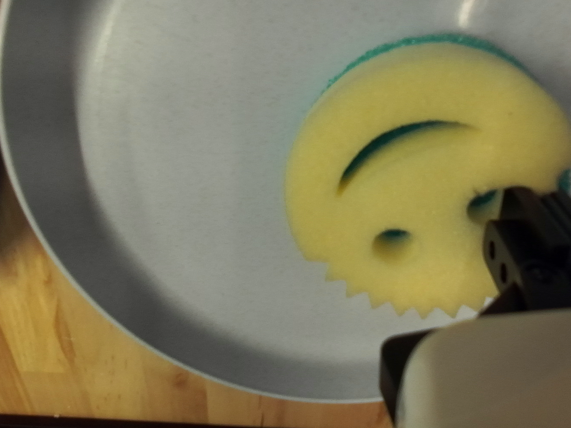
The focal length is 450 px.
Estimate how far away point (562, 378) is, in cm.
6.7
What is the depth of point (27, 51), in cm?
14.9
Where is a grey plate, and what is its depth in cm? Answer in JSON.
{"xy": [187, 193], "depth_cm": 19.5}
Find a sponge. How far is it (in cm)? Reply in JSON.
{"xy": [405, 180], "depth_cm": 14.6}
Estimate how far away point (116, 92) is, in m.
0.171
